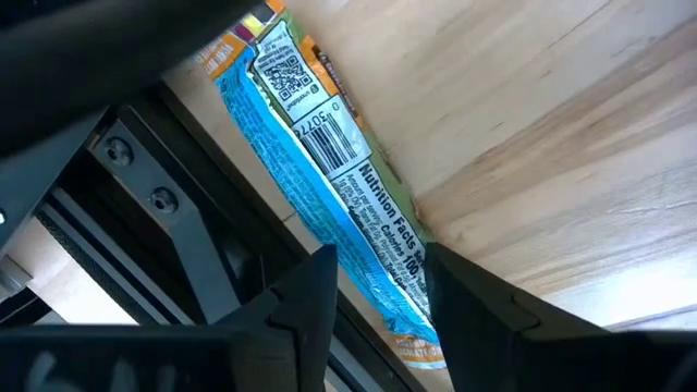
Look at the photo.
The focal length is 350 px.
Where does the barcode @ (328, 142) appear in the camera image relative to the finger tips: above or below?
above
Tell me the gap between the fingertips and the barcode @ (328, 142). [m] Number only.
0.040
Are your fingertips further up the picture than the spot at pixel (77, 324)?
yes
